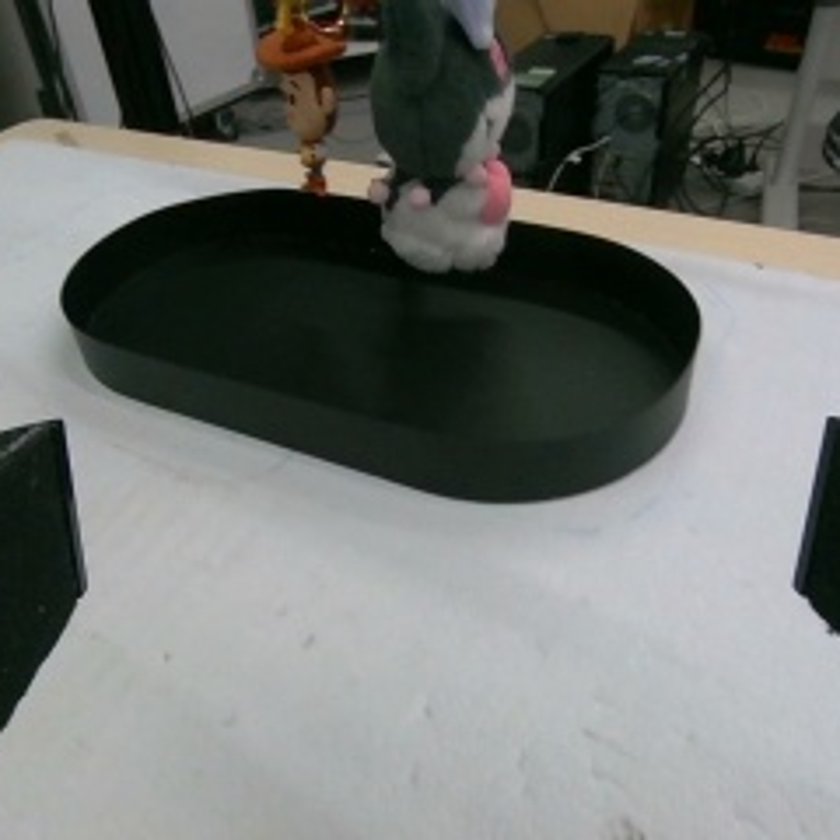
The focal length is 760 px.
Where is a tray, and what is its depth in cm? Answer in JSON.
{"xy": [488, 386], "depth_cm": 31.9}
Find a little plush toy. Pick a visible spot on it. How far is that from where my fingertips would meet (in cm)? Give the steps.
Where the fingertips would meet: at (416, 463), depth ≈ 11.2 cm
Little plush toy: at (442, 75), depth ≈ 29.7 cm
Ahead = object depth - fingertip depth = 29.7 - 11.2 = 18.5 cm
Right of the fingertips ≈ 2.5 cm
Down from the fingertips ≈ -14.1 cm
Distance = √(ahead² + right² + down²) = √(18.5² + 2.5² + (-14.1)²) = 23.4 cm
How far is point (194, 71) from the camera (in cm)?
245.6
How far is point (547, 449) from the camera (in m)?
0.25
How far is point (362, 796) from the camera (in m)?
0.20
